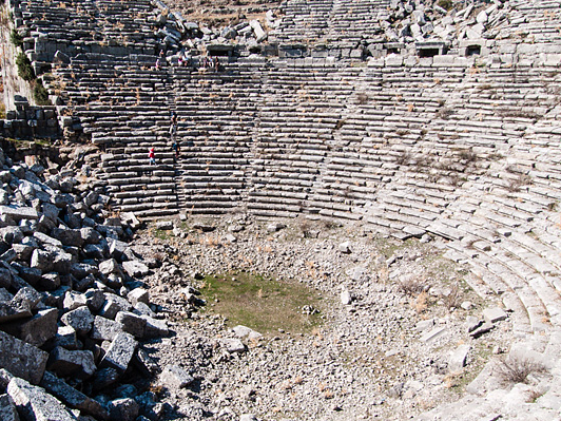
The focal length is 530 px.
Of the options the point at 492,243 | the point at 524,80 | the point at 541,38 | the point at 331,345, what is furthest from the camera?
the point at 541,38

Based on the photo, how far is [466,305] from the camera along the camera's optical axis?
31.6ft

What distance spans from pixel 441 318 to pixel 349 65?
13.4 m

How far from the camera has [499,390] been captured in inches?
267

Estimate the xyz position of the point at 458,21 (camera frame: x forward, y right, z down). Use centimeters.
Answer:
(2503, 808, -858)

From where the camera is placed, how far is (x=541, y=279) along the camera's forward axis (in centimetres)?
970

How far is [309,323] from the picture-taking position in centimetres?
968

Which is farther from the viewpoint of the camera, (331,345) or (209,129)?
(209,129)

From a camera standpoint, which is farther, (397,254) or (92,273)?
(397,254)

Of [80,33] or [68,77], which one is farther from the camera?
[80,33]

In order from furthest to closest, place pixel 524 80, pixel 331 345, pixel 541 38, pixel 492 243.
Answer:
pixel 541 38, pixel 524 80, pixel 492 243, pixel 331 345

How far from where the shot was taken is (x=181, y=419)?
668cm

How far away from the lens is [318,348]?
8.77 metres

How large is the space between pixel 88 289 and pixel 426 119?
465 inches

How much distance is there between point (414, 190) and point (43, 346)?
33.7ft

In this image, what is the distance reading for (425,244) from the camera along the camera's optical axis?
39.9 ft

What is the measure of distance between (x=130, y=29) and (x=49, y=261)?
63.7ft

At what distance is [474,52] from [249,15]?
15391 mm

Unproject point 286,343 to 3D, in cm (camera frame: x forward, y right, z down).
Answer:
(894, 10, 229)

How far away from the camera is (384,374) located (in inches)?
315

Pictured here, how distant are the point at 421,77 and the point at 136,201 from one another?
1097 centimetres

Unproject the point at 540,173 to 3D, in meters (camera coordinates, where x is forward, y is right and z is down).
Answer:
(13.10, 6.26, -0.87)

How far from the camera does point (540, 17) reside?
75.5 feet
